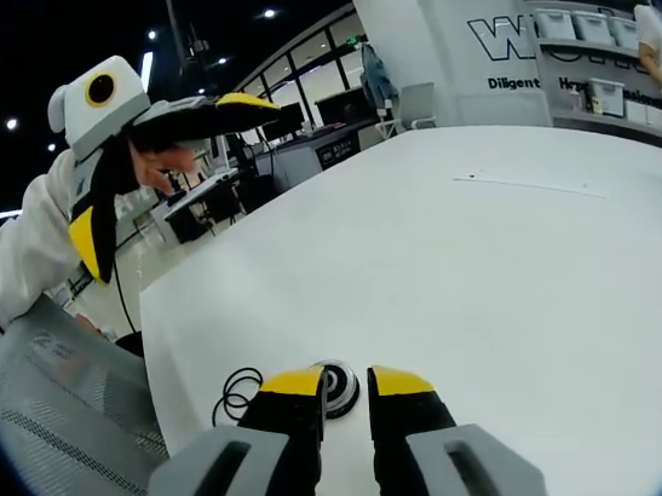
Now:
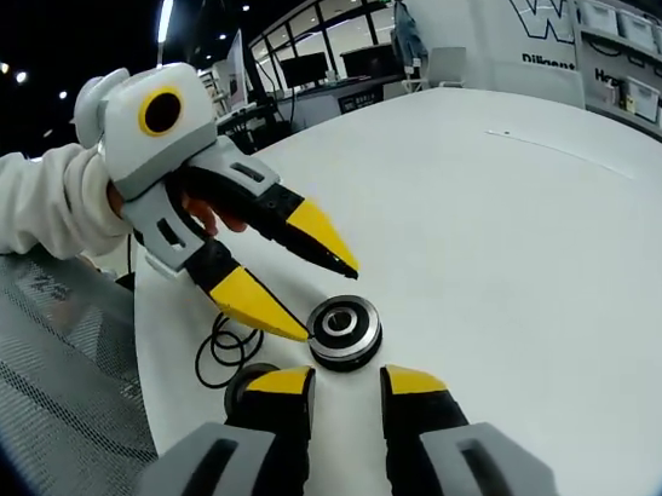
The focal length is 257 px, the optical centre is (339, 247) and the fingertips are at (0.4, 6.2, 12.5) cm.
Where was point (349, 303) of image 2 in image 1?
[331, 366]
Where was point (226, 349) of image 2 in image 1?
[237, 407]
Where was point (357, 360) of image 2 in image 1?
[342, 409]
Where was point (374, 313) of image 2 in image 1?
[351, 373]
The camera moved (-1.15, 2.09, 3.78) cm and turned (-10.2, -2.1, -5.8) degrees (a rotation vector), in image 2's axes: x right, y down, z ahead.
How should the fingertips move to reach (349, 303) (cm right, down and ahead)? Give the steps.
Same point in image 1: (331, 366)
Lens distortion: too large to triangulate
Depth by eye ≈ 14.3 cm
Right of the camera = (x − centre x) × depth / focal length = (349 − 339) × 14.3 / 257 = 0.6 cm
Down from the camera = (y − centre y) × depth / focal length = (303 − 247) × 14.3 / 257 = 3.1 cm
Offset = (right, down, depth) − fingertips = (0.6, 3.1, 14.3) − (0.4, 6.2, 12.5) = (0.2, -3.1, 1.8) cm
Would the fingertips close on that exact spot? no
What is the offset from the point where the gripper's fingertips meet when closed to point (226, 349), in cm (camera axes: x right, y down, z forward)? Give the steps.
Same point in image 1: (237, 407)
Lens distortion: too large to triangulate
Depth by eye ≈ 15.8 cm
Right of the camera ≈ -7.9 cm
Down from the camera ≈ 7.2 cm
Offset = (right, down, depth) − fingertips = (-7.9, 7.2, 15.8) − (0.4, 6.2, 12.5) = (-8.3, 1.0, 3.3) cm
Would the fingertips close on that exact spot? no
